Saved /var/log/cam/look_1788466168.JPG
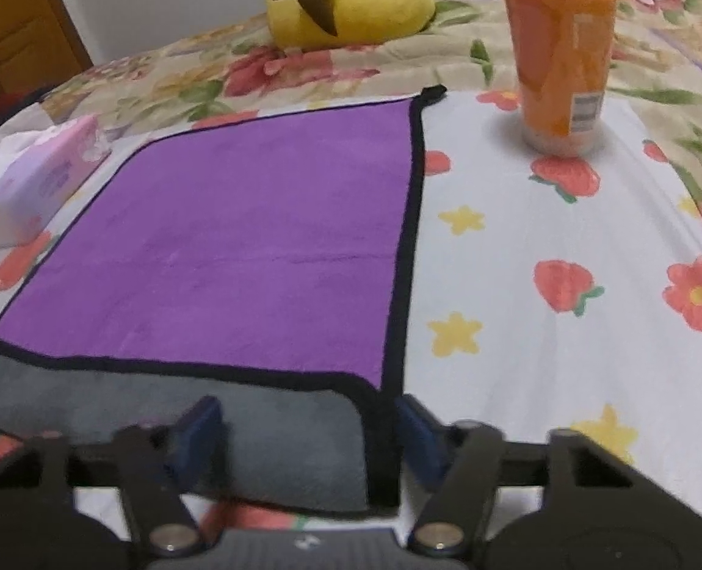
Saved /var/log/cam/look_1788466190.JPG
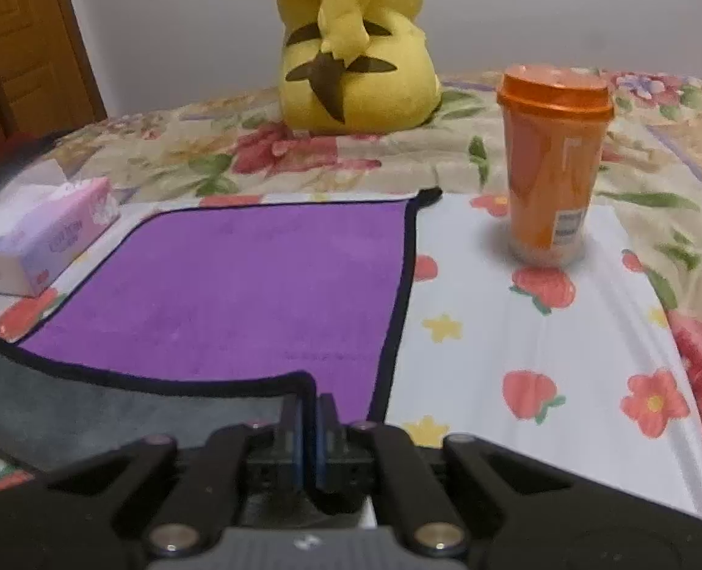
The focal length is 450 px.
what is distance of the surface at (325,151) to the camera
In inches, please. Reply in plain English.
Somewhere near 23 inches.
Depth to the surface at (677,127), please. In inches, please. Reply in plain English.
It's 22 inches away.
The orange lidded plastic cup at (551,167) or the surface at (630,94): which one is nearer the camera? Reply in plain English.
That would be the orange lidded plastic cup at (551,167).
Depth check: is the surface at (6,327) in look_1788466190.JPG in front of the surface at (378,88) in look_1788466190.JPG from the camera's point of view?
yes
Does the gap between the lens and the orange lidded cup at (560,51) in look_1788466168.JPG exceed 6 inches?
yes
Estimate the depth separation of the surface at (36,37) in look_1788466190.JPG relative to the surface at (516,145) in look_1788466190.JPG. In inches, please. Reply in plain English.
Estimated 39 inches.
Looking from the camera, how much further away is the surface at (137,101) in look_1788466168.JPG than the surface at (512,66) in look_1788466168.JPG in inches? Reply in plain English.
Estimated 8 inches.
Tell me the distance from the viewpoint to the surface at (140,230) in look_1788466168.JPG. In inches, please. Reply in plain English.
Around 12 inches.
